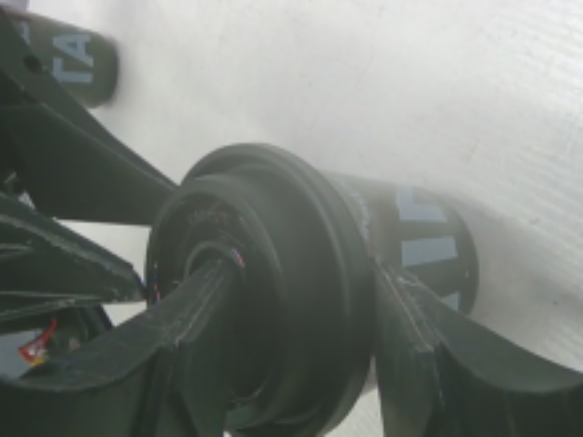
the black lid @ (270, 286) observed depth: 129 mm
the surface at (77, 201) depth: 206 mm
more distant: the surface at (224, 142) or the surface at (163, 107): the surface at (163, 107)
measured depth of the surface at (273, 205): 136 mm
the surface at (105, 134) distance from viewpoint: 193 mm
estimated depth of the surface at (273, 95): 286 mm
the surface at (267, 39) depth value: 289 mm
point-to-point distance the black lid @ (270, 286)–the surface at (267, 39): 197 mm
